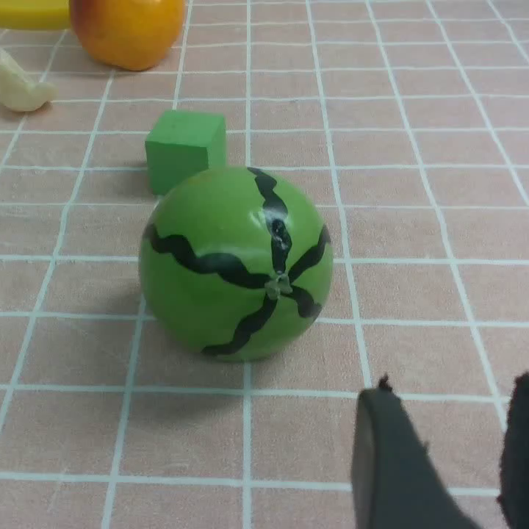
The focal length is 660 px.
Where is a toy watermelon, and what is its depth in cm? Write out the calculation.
Location: (236, 264)
Opposite edges: (147, 224), (324, 303)
Span in the image = √((324 - 147)² + (303 - 224)²) = 194 px
True span ≈ 7.4 cm
Distance = focal length · true span / span in the image = 660 · 7.4 / 194 = 25.2 cm
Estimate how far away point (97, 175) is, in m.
0.393
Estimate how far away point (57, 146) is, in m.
0.420
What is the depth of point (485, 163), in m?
0.378
